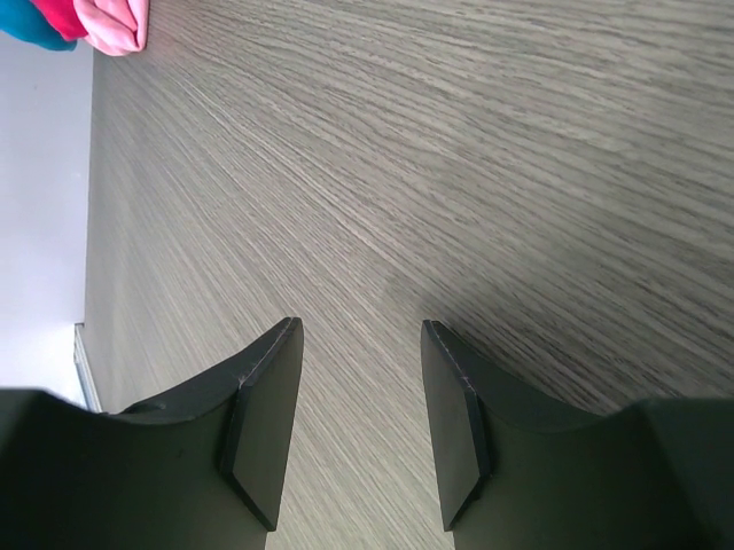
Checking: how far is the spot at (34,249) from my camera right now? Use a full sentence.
The distance between the lens and the spot at (34,249) is 26.2 inches.
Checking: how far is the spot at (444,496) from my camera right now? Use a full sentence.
The distance between the lens and the spot at (444,496) is 4.3 inches.
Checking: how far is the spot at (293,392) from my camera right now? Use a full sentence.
The distance between the lens and the spot at (293,392) is 5.1 inches.
